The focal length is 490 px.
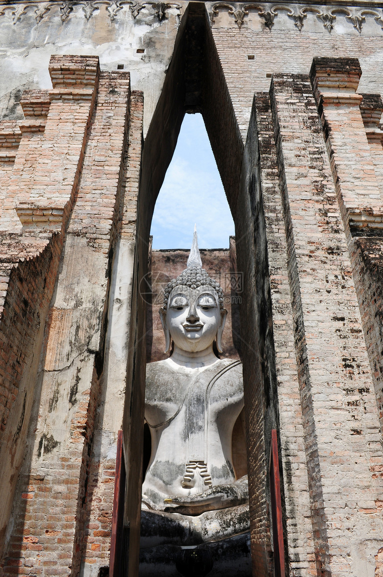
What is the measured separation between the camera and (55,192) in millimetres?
4957

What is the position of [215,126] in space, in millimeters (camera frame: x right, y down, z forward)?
(425, -2829, 8586)

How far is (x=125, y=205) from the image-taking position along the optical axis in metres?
5.40

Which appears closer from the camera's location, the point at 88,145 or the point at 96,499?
the point at 96,499

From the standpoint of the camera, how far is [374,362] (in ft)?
13.2

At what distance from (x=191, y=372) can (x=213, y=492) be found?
2.39 m

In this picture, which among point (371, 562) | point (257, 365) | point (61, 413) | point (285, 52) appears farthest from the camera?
point (285, 52)

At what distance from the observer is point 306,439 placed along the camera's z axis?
4023 mm

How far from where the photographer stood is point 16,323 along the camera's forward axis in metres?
3.79

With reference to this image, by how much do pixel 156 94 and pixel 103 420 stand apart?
4993 millimetres

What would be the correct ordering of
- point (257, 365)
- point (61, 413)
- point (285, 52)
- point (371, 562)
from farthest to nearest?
point (285, 52), point (257, 365), point (61, 413), point (371, 562)

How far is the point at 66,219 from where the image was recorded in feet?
16.0

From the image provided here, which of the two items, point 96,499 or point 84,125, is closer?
point 96,499

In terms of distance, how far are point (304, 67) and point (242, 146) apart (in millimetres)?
1985

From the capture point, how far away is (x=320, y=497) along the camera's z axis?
3631 mm

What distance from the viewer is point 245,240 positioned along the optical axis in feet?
21.4

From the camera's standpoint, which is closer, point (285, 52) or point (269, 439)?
point (269, 439)

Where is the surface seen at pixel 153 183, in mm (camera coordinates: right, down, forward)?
(-604, -1660, 7781)

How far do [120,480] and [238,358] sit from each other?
6404 mm

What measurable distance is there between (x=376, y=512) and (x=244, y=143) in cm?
465

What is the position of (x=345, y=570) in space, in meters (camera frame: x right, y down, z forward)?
(1.07, 1.95, 3.40)

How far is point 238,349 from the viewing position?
1082 cm

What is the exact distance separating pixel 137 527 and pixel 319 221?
3872 millimetres
